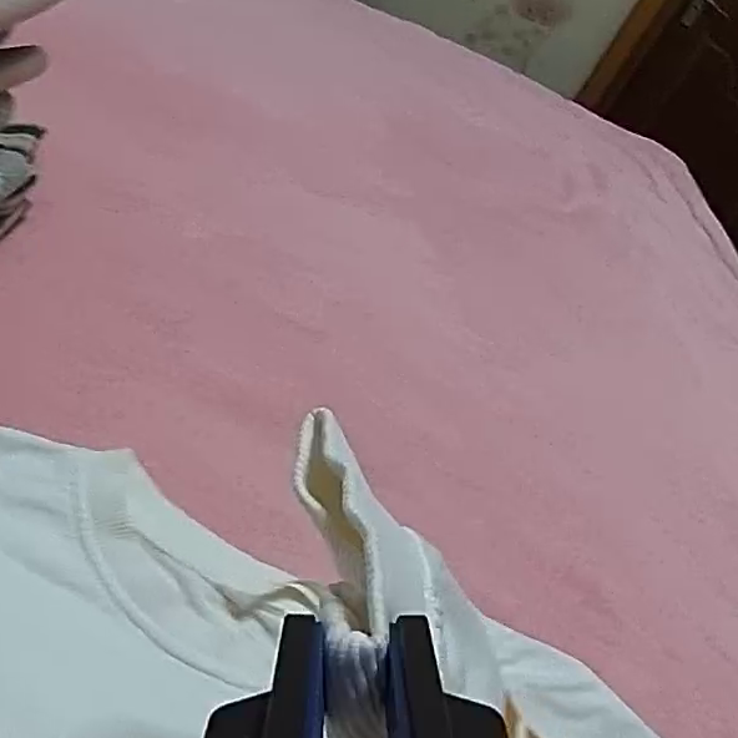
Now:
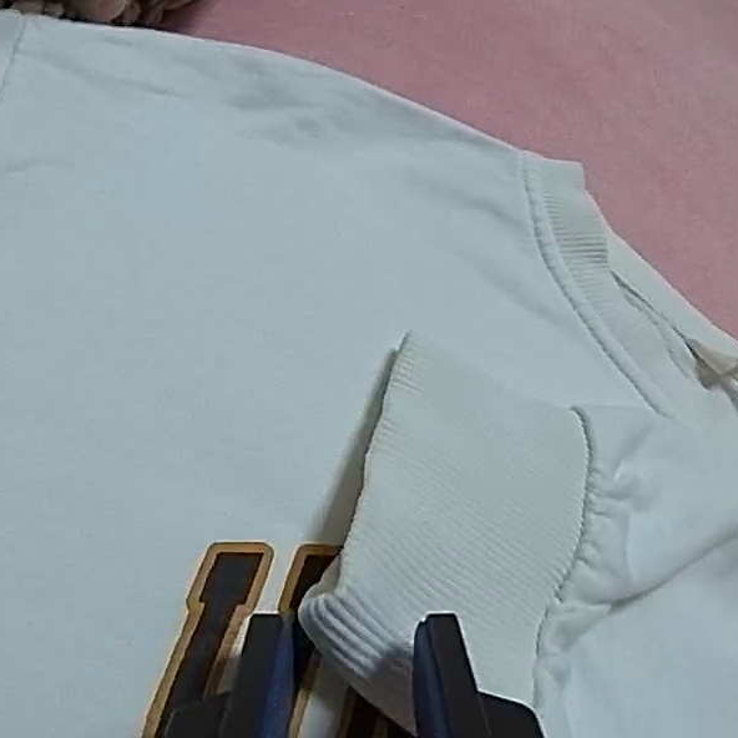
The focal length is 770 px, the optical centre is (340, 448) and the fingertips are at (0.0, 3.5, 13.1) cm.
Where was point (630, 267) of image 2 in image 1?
[168, 527]
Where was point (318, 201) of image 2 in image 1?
out of view
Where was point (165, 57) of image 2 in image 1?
out of view
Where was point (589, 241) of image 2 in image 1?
[117, 519]
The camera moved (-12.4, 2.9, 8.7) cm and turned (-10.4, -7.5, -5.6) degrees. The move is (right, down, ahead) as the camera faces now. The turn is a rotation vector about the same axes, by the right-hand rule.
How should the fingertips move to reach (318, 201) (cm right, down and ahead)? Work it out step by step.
Match in image 1: out of view, so can't triangulate
Depth ≈ 19.0 cm
Right of the camera ≈ -0.6 cm
Down from the camera ≈ -6.3 cm
From the fingertips = (right, down, depth) - fingertips = (-0.6, -6.3, 19.0) - (0.0, 3.5, 13.1) = (-0.6, -9.8, 5.9) cm
Would the fingertips close on that exact spot? no
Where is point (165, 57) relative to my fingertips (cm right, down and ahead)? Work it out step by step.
Match in image 1: out of view, so can't triangulate
Depth ≈ 18.8 cm
Right of the camera ≈ -4.8 cm
Down from the camera ≈ -10.7 cm
From the fingertips = (right, down, depth) - fingertips = (-4.8, -10.7, 18.8) - (0.0, 3.5, 13.1) = (-4.8, -14.2, 5.7) cm
Would the fingertips close on that exact spot? no
